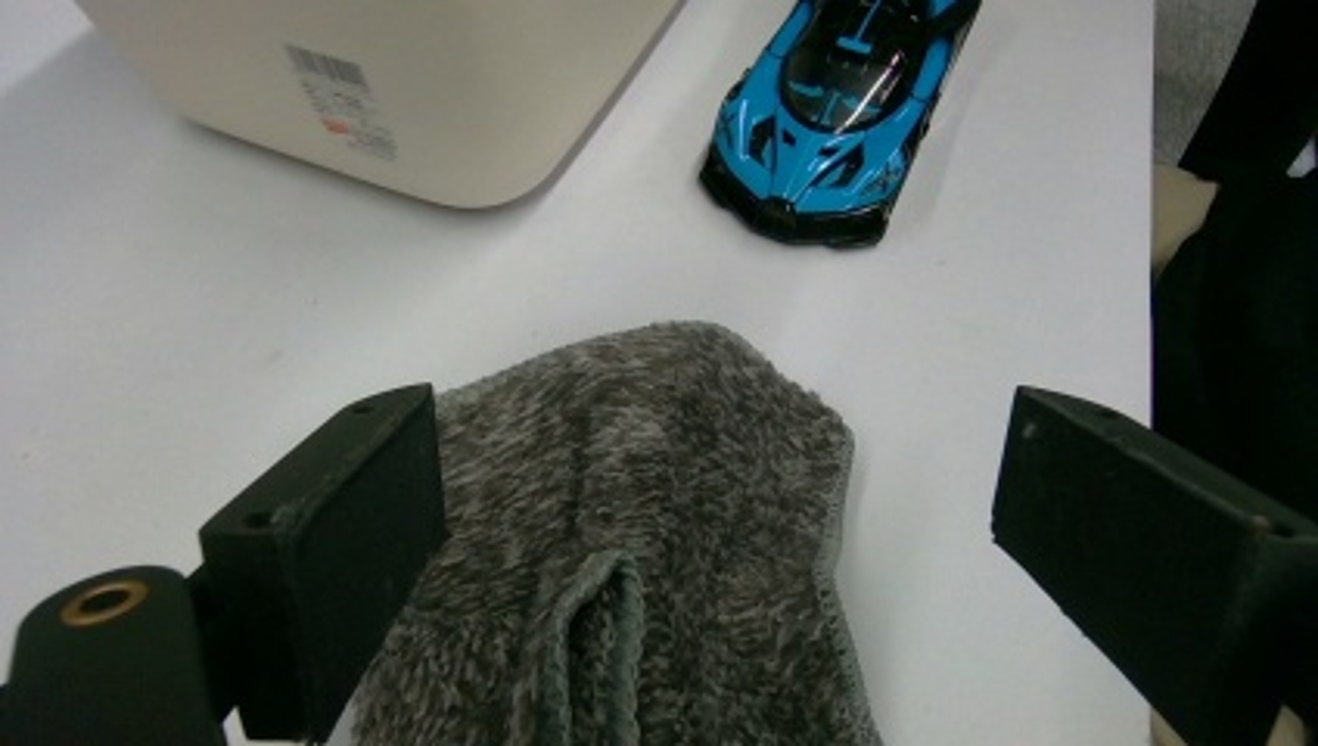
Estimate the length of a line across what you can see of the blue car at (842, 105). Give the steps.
Actual size ≈ 6.3 cm
Endpoints: (754, 68), (920, 139)
Size in the image = √((920 − 754)² + (139 − 68)²) = 181 px
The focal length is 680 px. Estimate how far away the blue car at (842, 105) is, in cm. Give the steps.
Distance from the camera = focal length × actual size / size in the image = 680 × 6.3 / 181 = 23.7 cm
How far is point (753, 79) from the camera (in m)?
0.238
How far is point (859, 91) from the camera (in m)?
0.231
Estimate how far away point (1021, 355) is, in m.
0.208
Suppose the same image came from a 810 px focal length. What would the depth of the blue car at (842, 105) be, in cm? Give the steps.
Distance from the camera = focal length × actual size / size in the image = 810 × 6.3 / 181 = 28.2 cm
